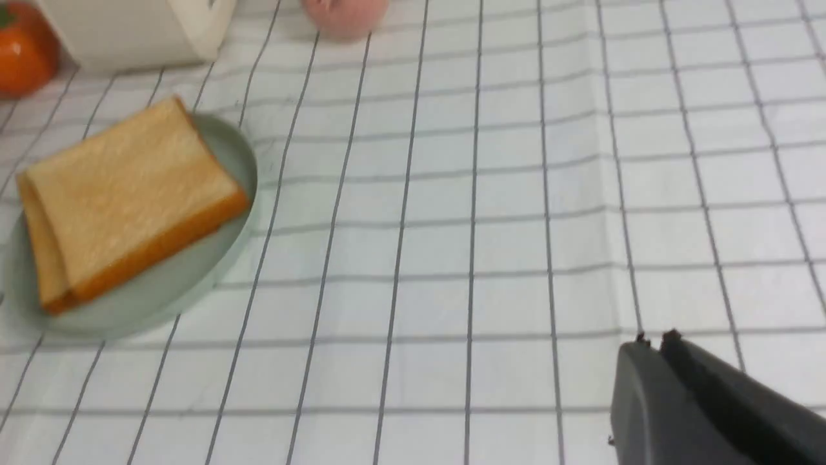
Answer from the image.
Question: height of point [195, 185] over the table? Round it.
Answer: 3 cm

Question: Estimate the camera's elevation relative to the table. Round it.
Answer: 31 cm

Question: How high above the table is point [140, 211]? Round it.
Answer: 3 cm

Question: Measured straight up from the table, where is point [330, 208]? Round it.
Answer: 0 cm

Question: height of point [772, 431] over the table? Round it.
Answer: 22 cm

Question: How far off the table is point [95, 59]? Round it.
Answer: 3 cm

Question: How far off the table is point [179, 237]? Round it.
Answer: 2 cm

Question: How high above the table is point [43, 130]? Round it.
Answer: 0 cm

